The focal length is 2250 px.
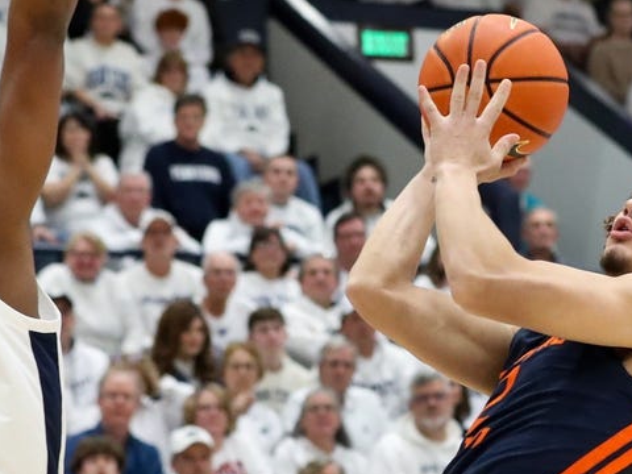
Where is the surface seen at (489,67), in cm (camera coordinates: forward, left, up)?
(521, -40, 39)

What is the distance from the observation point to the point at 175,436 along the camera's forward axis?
10.7 metres

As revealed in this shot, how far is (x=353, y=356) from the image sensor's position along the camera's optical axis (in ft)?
39.2

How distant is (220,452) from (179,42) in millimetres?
5550

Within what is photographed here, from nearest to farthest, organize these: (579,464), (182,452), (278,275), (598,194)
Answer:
(579,464), (182,452), (278,275), (598,194)

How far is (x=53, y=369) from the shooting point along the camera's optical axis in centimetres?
451

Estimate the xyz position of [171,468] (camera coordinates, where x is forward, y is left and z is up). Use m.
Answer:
(10.88, 0.70, -1.12)

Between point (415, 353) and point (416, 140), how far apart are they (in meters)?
10.4

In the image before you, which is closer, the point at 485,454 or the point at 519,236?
the point at 485,454

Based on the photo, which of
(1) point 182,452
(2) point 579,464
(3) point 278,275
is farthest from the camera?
(3) point 278,275

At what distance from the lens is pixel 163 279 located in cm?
1288

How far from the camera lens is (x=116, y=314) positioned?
1252cm

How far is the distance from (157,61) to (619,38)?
156 inches

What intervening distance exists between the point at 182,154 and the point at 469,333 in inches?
368

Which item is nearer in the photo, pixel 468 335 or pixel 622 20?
pixel 468 335

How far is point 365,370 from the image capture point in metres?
12.4

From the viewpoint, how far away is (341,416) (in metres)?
11.8

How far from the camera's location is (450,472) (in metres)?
4.75

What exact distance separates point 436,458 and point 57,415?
7.06 meters

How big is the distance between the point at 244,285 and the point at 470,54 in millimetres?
7946

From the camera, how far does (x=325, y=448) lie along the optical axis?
11274 mm

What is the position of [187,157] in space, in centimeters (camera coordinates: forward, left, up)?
(1428, 82, 51)

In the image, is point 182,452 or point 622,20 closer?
point 182,452
